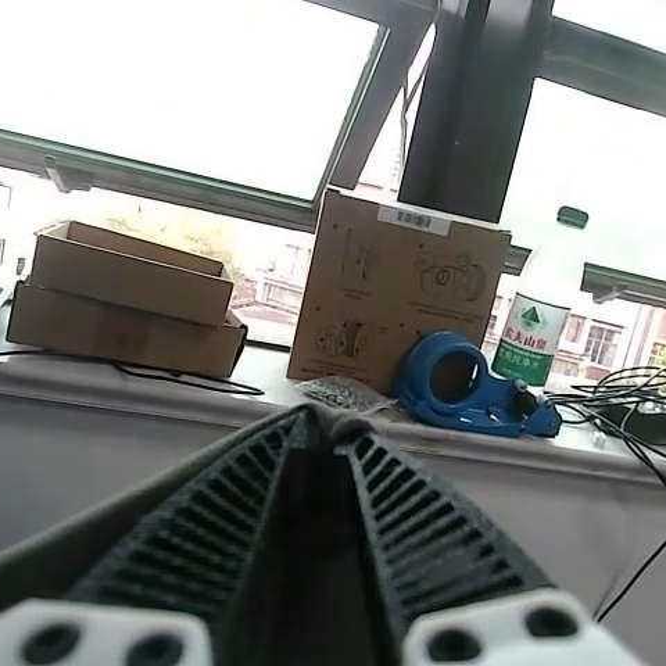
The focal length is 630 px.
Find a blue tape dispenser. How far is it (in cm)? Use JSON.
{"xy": [468, 390], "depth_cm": 67.5}
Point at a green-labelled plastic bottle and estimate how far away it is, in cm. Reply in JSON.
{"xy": [534, 325], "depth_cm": 72.7}
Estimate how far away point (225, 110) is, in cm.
87.6
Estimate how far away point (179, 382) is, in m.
0.564
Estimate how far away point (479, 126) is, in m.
0.804
